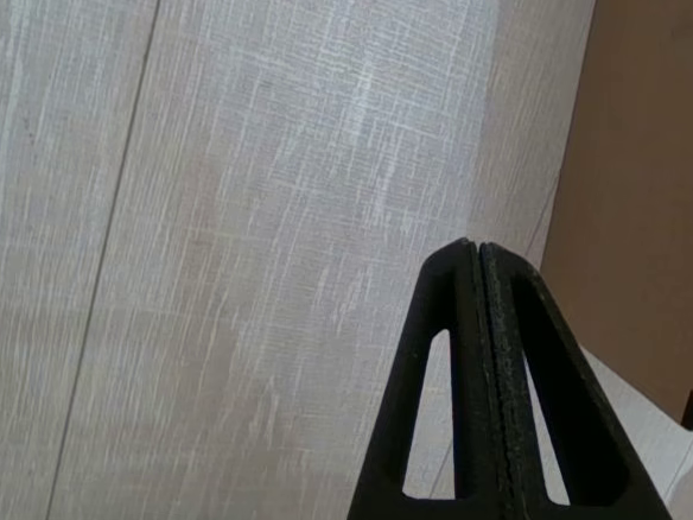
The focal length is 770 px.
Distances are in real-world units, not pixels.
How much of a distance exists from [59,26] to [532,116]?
19.4cm

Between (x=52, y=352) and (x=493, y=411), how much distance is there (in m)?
0.250

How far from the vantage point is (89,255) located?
29.5cm

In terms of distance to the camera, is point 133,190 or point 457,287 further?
point 133,190

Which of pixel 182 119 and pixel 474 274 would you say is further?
pixel 182 119

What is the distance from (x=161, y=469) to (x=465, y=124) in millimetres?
199

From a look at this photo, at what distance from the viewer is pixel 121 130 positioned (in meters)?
0.284

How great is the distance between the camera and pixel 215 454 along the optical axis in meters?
0.346

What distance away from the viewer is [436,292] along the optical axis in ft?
0.372

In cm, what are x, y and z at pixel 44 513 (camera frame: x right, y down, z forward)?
(-12.4, 10.5, 32.3)

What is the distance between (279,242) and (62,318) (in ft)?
0.287

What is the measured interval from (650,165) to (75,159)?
8.52 inches

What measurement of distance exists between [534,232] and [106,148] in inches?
7.67

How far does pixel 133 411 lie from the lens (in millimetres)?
323

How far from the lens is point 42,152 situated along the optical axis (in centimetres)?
27.6

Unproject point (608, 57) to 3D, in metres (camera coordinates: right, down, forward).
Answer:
(0.112, -0.087, 0.328)

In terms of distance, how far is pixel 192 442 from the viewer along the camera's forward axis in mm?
339

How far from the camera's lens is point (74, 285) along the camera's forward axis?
0.296 meters

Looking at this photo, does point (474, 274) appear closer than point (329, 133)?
Yes

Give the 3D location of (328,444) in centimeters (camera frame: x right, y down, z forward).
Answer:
(-0.9, 8.8, 36.7)

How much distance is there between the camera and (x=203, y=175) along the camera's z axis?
0.985ft
